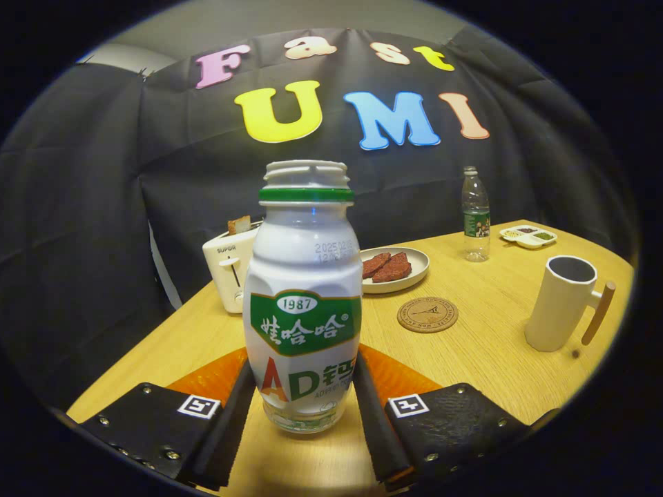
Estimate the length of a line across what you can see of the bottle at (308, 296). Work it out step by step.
Actual size ~ 4.9 cm
Opposite edges: (243, 294), (360, 298)
Apparent size = sqrt((360 - 243)**2 + (298 - 294)**2) = 117 px
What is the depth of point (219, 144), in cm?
64.8
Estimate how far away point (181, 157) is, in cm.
65.2
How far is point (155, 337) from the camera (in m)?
0.327
